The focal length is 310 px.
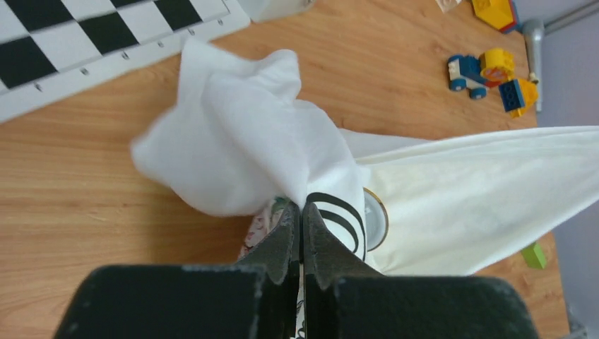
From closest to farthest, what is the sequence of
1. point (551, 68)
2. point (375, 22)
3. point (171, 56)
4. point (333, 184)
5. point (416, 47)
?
point (333, 184) < point (171, 56) < point (375, 22) < point (416, 47) < point (551, 68)

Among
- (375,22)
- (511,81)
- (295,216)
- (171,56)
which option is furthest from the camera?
(511,81)

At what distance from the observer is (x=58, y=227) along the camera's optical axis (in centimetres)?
24.3

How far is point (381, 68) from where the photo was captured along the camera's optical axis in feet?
1.550

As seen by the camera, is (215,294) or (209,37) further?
(209,37)

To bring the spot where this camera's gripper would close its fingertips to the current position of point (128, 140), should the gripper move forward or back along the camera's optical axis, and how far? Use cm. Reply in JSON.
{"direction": "forward", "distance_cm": 12.9}

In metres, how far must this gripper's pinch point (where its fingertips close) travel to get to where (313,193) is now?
0.012

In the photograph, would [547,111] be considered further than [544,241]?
Yes

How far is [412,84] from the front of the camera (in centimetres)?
50.7

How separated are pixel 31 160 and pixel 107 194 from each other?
0.194ft

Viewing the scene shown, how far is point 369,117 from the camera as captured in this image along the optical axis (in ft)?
1.450

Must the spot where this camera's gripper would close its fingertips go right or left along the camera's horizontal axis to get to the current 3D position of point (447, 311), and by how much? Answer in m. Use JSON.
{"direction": "right", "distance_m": 0.016}

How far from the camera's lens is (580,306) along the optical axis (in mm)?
693

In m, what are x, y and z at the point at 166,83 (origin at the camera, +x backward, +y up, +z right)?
(-0.304, 0.089, -0.139)

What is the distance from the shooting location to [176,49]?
0.314m

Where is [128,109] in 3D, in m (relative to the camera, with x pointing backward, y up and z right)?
(-0.283, 0.059, -0.165)

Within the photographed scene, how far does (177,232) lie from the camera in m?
0.288

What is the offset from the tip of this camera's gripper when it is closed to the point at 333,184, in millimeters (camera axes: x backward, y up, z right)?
(-15, 11, 17)

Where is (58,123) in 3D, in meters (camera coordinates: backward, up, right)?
(-0.254, 0.041, -0.208)

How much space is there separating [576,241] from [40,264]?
0.968 meters

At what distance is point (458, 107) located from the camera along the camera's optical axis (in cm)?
56.4

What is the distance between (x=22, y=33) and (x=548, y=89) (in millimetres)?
1000

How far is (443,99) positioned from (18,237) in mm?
592

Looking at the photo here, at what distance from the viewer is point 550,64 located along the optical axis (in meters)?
0.764

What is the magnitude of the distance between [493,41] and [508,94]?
13.4 cm

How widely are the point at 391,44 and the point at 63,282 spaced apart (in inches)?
20.23
